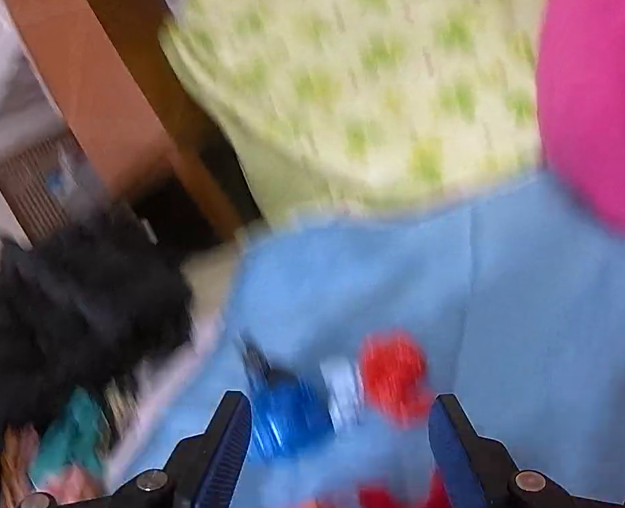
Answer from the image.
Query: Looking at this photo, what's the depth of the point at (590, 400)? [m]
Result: 0.257
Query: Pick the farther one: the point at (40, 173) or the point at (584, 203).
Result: point at (40, 173)
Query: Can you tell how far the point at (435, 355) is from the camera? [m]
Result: 0.418
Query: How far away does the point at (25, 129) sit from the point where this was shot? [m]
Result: 3.652
